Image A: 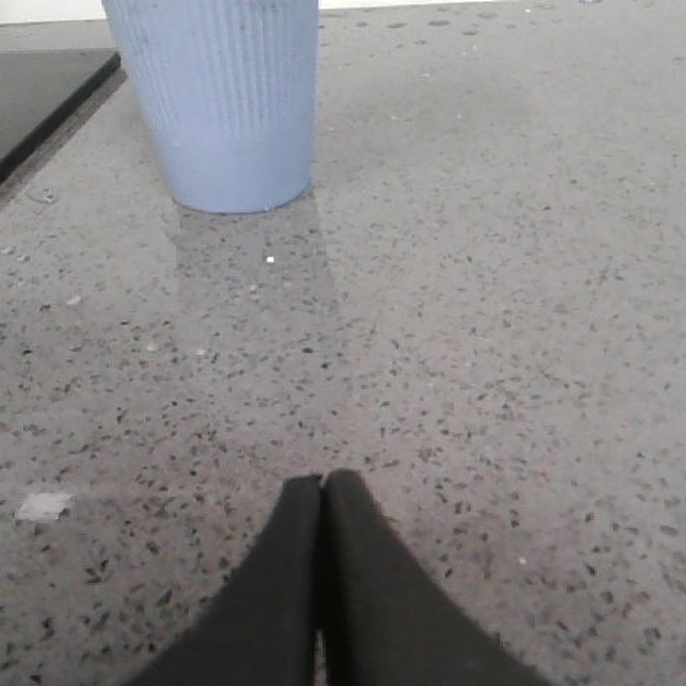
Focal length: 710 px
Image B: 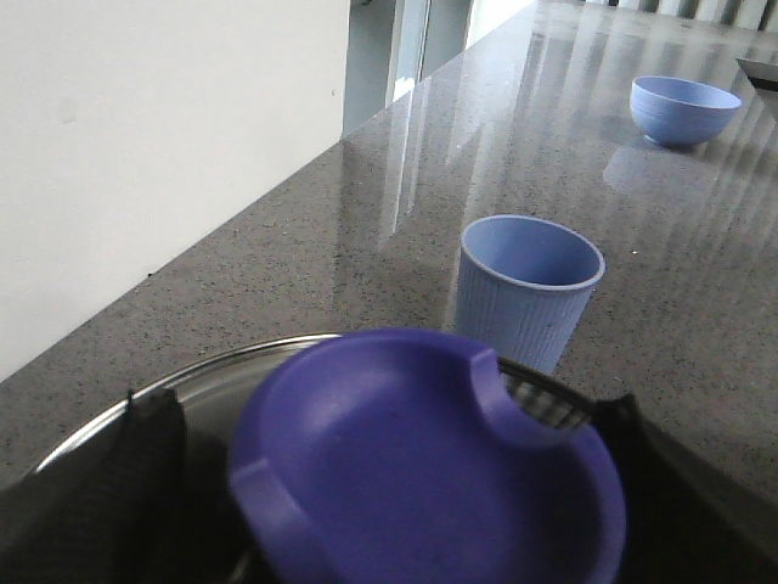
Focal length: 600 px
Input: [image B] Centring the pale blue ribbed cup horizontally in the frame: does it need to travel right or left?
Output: left
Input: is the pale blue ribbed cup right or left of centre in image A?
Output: left
